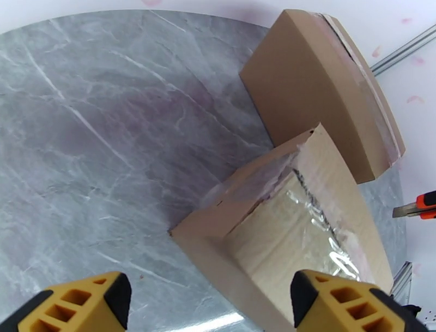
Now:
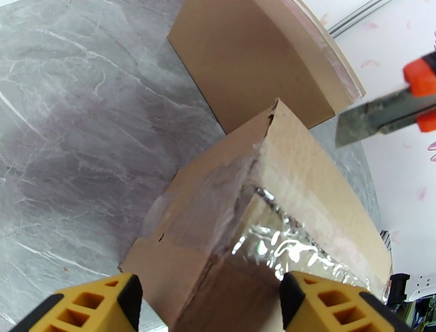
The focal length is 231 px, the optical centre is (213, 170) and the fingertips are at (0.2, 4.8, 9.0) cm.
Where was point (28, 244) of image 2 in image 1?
[109, 254]
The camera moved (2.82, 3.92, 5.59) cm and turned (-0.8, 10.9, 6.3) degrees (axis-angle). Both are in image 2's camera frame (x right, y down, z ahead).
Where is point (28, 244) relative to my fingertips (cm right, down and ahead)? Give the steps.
Match in image 1: (109, 254)
Lens distortion: too large to triangulate
Depth by eye ≈ 15.7 cm
Right of the camera ≈ -18.4 cm
Down from the camera ≈ 7.3 cm
From the fingertips = (right, down, depth) − fingertips = (-18.4, 7.3, 15.7) − (0.2, 4.8, 9.0) = (-18.6, 2.5, 6.7) cm
Would the fingertips close on that exact spot? no
